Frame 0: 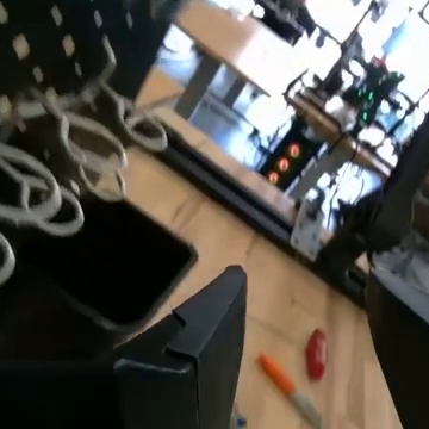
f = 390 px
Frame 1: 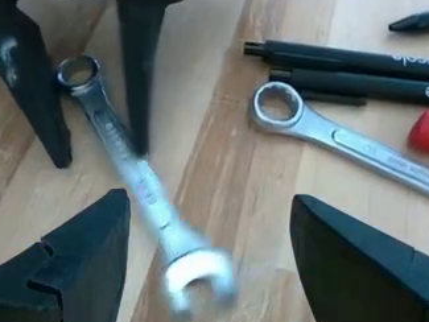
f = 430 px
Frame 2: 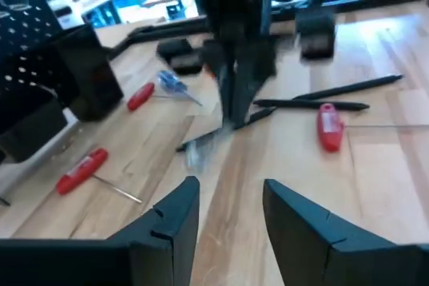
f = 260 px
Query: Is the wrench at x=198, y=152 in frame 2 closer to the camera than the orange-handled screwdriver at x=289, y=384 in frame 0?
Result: yes
